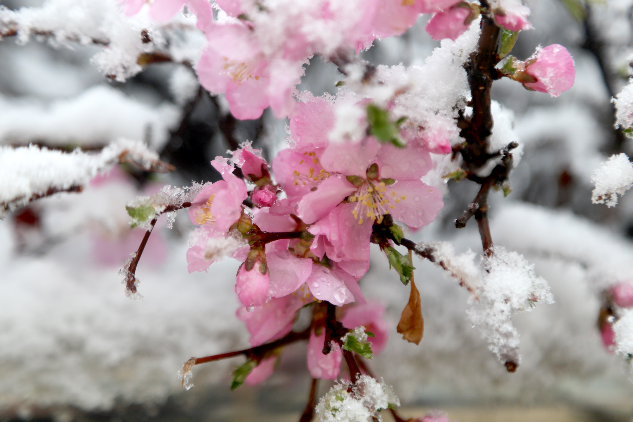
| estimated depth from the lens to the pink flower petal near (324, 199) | 3.0 inches |
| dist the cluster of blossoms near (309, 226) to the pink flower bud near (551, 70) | 2.2 inches |
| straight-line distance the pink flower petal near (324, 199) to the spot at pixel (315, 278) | 0.6 inches |
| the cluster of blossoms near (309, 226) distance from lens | 3.3 inches |
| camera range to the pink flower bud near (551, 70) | 3.0 inches |
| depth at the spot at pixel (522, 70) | 3.1 inches |
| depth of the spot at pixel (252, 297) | 2.9 inches |
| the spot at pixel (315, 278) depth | 3.1 inches |
